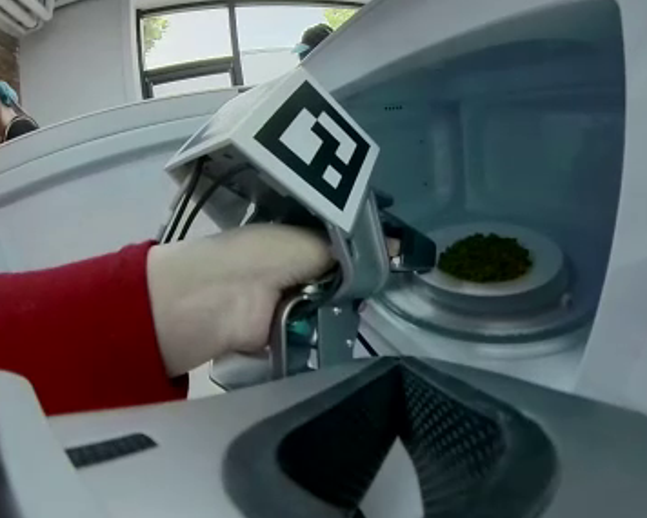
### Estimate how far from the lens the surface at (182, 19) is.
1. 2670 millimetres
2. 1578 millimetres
2

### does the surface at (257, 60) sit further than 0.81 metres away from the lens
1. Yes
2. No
1

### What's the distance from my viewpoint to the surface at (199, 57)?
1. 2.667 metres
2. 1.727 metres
2

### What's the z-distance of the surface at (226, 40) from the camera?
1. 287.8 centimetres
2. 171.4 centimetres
2

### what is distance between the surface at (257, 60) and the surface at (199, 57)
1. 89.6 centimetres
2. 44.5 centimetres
2

